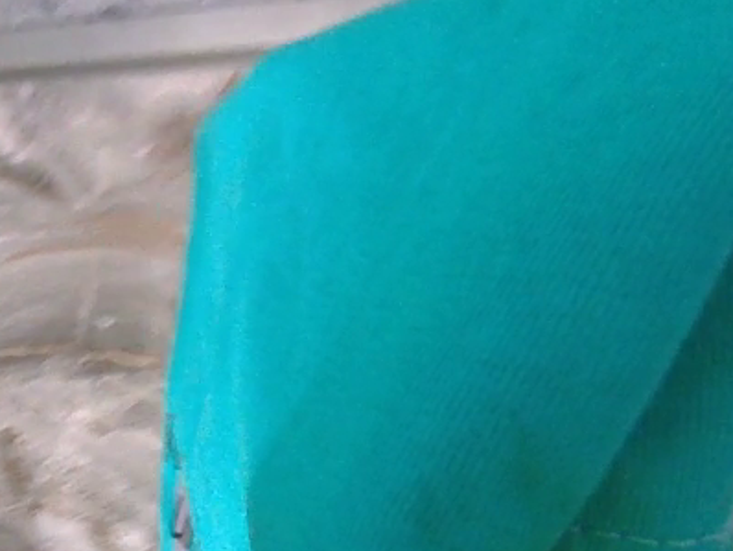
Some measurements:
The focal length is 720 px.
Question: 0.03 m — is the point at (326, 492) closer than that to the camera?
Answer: Nope

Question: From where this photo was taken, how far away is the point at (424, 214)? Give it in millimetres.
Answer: Measured from the camera, the point at (424, 214) is 71 mm away.

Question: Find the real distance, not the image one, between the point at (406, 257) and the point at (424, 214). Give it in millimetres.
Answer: The direct distance between the point at (406, 257) and the point at (424, 214) works out to 5 mm.

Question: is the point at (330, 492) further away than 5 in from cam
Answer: Nope

